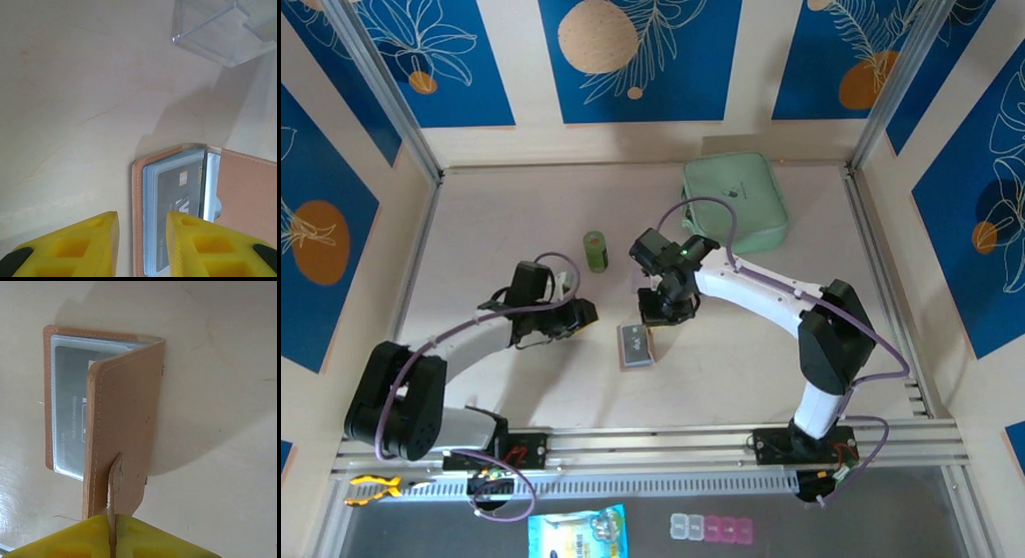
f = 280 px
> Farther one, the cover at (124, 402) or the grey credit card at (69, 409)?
grey credit card
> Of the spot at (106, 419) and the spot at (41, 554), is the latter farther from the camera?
No.
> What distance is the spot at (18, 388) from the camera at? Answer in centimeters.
19.1
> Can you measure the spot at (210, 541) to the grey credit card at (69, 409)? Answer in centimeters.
14.0
